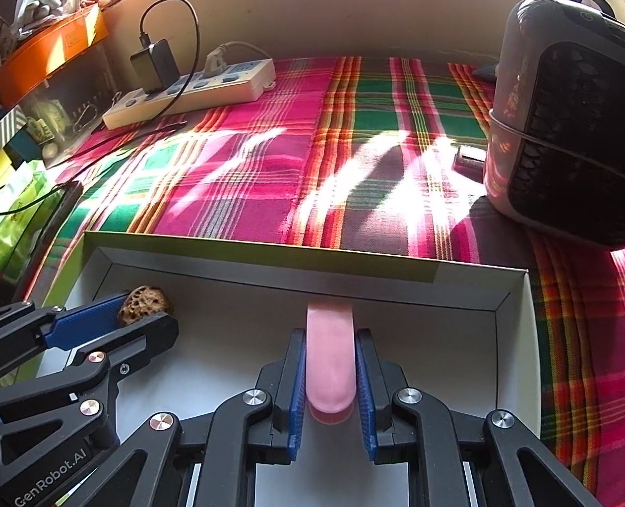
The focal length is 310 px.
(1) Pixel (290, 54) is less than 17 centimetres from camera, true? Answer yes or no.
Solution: no
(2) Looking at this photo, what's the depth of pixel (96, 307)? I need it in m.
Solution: Maybe 0.124 metres.
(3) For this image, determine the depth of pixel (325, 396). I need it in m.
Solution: About 0.095 metres from the camera.
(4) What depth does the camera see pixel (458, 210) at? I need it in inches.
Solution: The depth is 6.5 inches.
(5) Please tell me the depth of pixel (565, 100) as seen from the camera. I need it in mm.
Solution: Roughly 83 millimetres from the viewpoint.
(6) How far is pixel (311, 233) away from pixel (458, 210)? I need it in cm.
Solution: Best guess: 8.8 centimetres.
